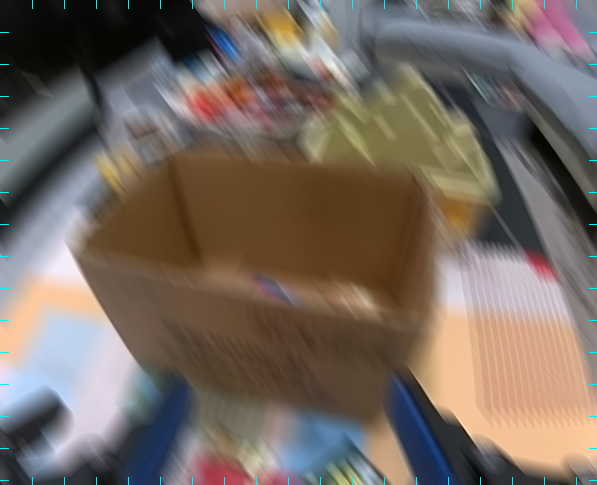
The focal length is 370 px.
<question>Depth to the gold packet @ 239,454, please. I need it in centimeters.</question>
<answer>25.1 cm</answer>
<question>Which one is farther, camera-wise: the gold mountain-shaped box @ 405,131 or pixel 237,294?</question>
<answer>the gold mountain-shaped box @ 405,131</answer>
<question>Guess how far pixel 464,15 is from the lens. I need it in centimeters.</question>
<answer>158.5 cm</answer>
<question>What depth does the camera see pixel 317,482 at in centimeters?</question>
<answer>23.2 cm</answer>
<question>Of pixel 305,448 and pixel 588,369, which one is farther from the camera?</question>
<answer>pixel 588,369</answer>
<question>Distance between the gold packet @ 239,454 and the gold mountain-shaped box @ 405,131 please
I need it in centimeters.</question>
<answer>32.6 cm</answer>
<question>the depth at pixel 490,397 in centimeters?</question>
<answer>28.5 cm</answer>
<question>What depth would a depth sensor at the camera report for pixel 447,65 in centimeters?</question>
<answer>158.2 cm</answer>
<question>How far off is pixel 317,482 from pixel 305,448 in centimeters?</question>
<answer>3.5 cm</answer>
